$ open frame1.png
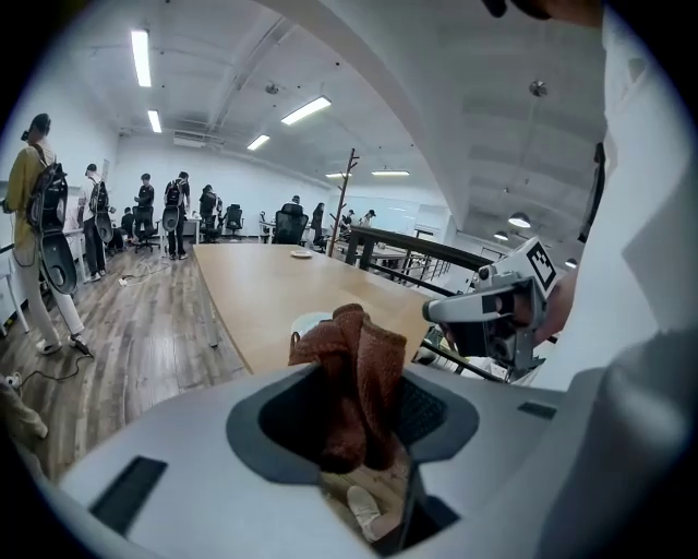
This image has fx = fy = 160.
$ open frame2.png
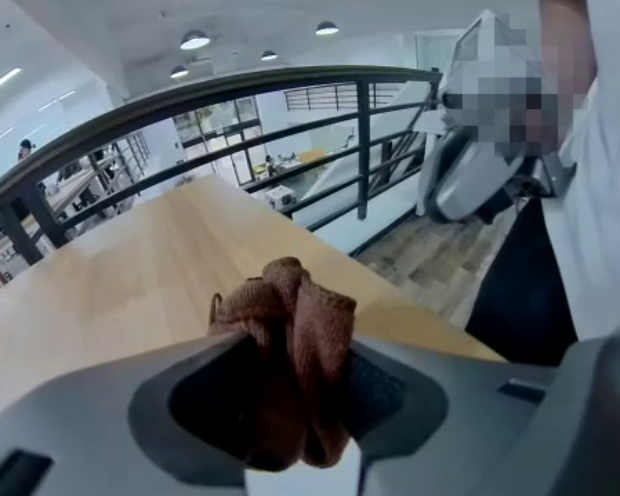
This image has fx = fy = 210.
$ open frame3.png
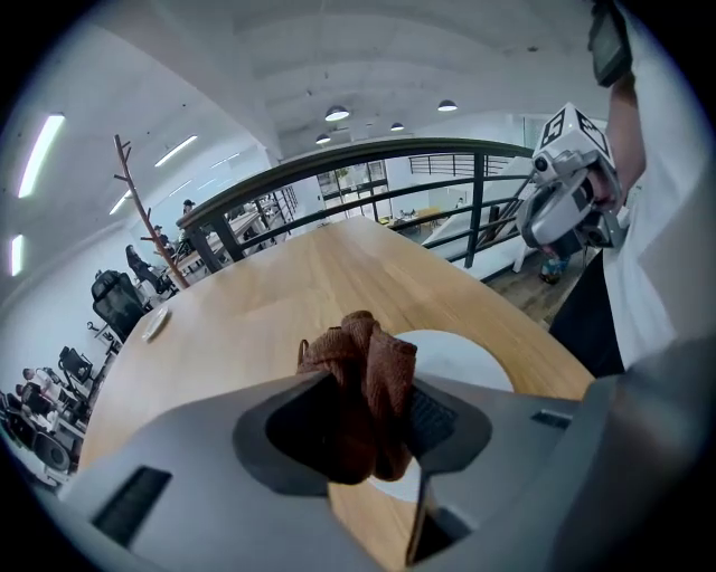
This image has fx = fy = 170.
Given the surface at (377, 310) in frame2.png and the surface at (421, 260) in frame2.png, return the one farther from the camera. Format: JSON {"result": "surface at (421, 260) in frame2.png"}
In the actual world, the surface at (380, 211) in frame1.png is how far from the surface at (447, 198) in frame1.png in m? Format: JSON {"result_m": 2.42}
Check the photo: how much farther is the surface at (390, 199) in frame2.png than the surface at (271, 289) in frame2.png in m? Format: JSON {"result_m": 1.43}
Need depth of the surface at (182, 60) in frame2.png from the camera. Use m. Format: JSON {"result_m": 3.24}
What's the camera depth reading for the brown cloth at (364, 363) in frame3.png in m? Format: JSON {"result_m": 0.08}
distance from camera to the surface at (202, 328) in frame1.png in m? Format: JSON {"result_m": 1.12}
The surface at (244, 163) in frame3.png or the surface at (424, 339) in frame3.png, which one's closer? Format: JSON {"result": "surface at (424, 339) in frame3.png"}
